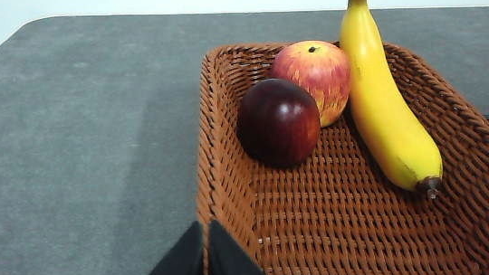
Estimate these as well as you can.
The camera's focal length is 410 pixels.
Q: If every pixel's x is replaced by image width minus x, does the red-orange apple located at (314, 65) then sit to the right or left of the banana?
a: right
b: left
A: a
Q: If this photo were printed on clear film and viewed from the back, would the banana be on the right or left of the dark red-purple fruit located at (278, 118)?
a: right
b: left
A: b
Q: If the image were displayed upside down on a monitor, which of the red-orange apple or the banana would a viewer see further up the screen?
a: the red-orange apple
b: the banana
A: b
